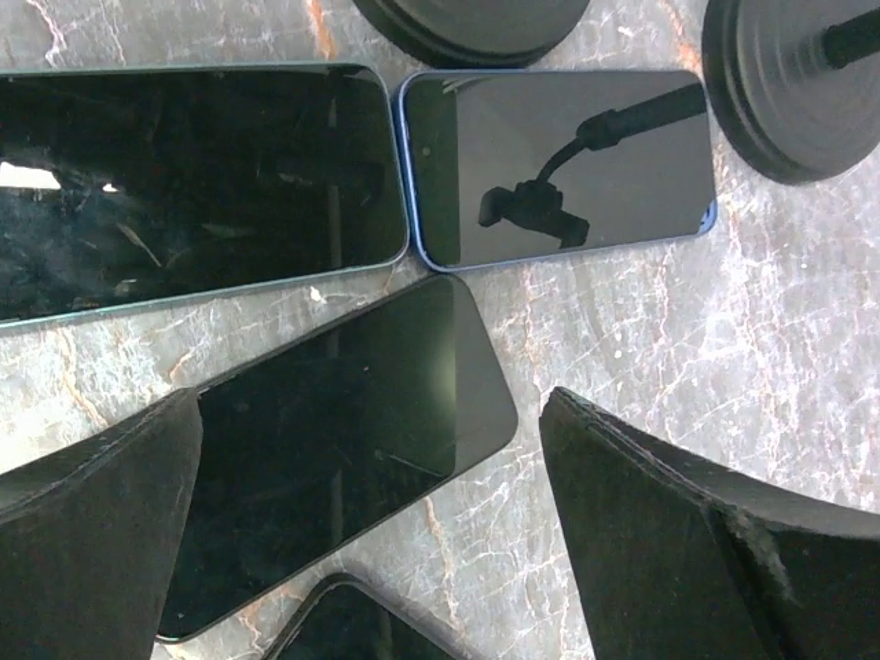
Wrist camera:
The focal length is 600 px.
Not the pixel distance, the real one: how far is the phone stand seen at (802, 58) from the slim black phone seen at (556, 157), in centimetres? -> The distance is about 13.5 cm.
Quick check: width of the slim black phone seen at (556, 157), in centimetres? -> Somewhere near 6.9 cm.
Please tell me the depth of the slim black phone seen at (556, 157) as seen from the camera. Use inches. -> About 9.1 in from the camera.
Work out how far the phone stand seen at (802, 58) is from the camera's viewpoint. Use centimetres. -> That's 26.2 cm.
